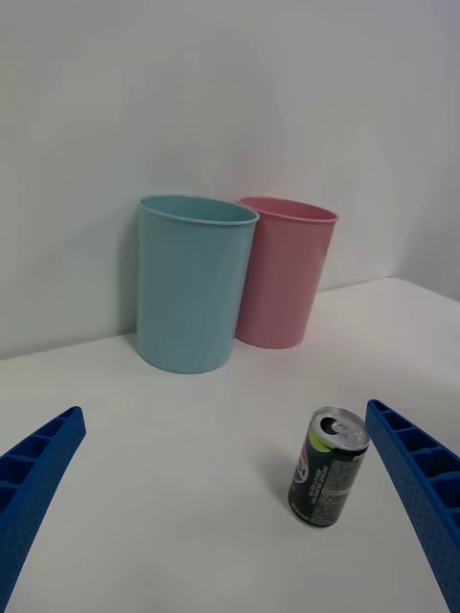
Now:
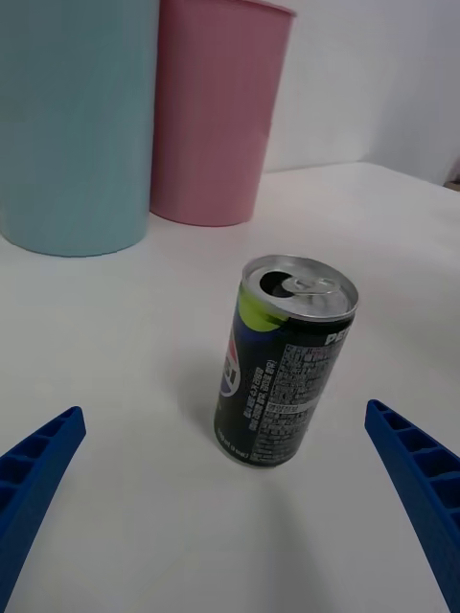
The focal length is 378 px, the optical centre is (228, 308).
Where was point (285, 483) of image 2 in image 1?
[330, 537]
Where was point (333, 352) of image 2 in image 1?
[357, 464]
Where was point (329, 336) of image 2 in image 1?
[355, 457]
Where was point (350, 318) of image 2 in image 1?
[365, 448]
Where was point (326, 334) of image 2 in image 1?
[353, 456]
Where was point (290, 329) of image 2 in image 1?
[335, 452]
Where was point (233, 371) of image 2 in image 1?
[304, 469]
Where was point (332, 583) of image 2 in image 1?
[357, 595]
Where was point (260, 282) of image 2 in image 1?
[320, 423]
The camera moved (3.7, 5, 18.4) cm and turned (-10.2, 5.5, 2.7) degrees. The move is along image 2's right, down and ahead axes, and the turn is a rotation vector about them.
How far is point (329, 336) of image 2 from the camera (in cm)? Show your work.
Match in image 1: (355, 457)
Lens distortion: small
Corrected for the turn = (355, 457) rotated by (10.2, -5.5, -2.7) degrees = (315, 376)
Disparity in y = 376 - 336 = 40 px
Pixels from centre = 376 - 308 = 68 px
Depth = (focal length * move down - pixels from centre * move ahead) / disparity = (378 * 5 - 68 * 18.4) / 40 = (1890 - 1251.2) / 40 = 638.8 / 40 = 16.0 cm
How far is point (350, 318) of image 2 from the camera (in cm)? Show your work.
Match in image 1: (365, 448)
Lens distortion: small
Corrected for the turn = (365, 448) rotated by (10.2, -5.5, -2.7) degrees = (324, 367)
Disparity in y = 367 - 318 = 49 px
Pixels from centre = 367 - 308 = 59 px
Depth = (focal length * move down - pixels from centre * move ahead) / disparity = (378 * 5 - 59 * 18.4) / 49 = (1890 - 1085.6) / 49 = 804.4 / 49 = 16.4 cm
